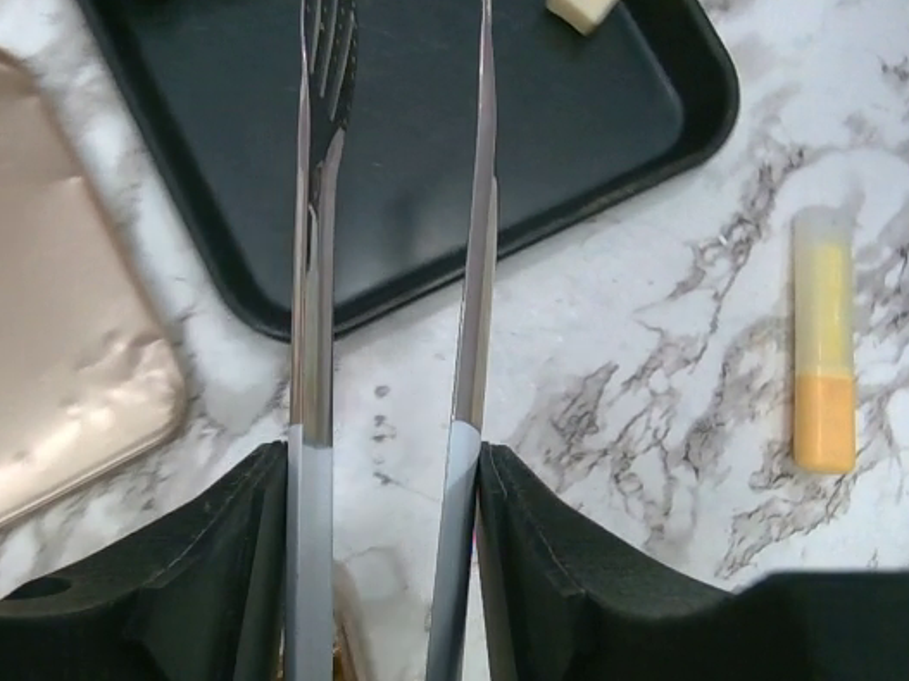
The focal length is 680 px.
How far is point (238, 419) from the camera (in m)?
0.276
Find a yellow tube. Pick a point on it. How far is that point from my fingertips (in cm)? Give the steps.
Where the fingertips would meet: pixel (385, 461), depth: about 14.9 cm
Yellow tube: pixel (821, 230), depth: about 29.8 cm
Ahead = object depth - fingertip depth = 29.8 - 14.9 = 14.9 cm
Right of the fingertips: about 18.7 cm
Down from the fingertips: about -8.4 cm
Straight-line distance = sqrt(ahead^2 + right^2 + down^2) = sqrt(14.9^2 + 18.7^2 + (-8.4)^2) = 25.3 cm
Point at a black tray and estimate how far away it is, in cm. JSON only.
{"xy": [608, 112], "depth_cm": 30.8}
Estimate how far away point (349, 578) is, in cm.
27.2
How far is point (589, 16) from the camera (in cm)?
29.7
